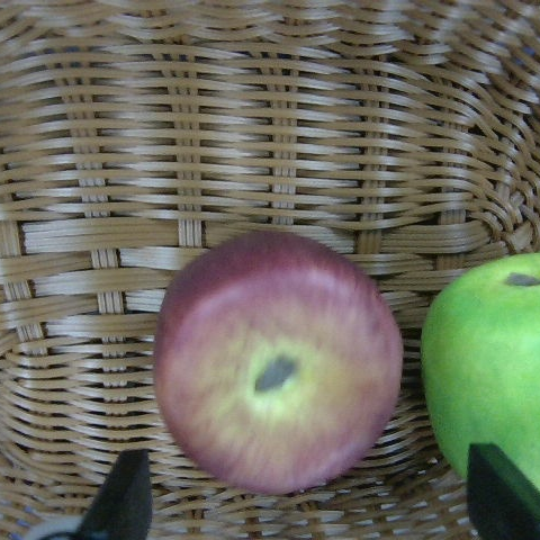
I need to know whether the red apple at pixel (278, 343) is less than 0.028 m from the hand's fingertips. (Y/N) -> N
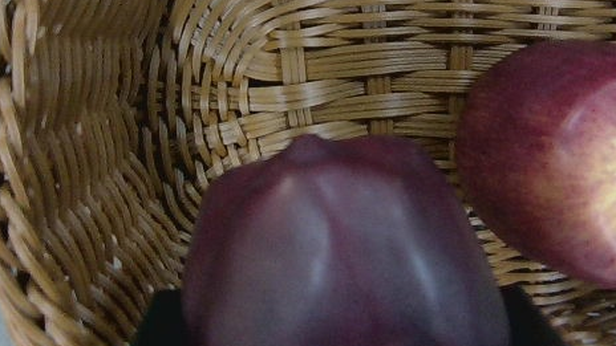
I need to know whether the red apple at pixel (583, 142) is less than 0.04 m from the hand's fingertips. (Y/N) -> N
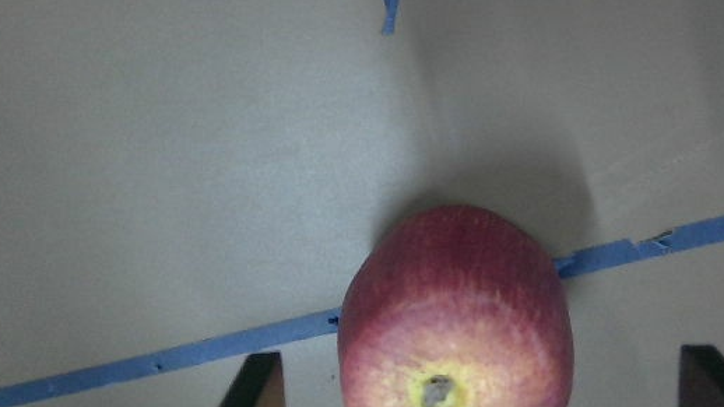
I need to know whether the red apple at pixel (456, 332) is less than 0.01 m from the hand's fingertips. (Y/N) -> N
